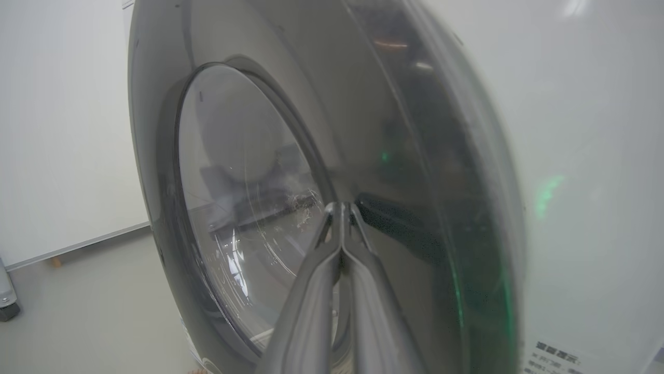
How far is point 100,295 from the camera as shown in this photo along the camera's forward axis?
74.8 cm

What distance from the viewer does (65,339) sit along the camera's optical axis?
604 millimetres

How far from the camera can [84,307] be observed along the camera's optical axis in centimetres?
70.6

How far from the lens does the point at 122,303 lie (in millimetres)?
738

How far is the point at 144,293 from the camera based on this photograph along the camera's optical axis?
2.566 feet

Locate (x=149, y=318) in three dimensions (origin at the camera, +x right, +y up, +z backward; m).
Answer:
(-0.514, -0.317, -0.692)

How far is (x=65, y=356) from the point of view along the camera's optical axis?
56.2cm

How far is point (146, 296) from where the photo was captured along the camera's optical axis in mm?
770

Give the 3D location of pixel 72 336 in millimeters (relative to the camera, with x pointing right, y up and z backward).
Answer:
(-673, -340, -614)

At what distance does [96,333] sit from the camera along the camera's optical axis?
2.084 ft

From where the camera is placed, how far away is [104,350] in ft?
1.940
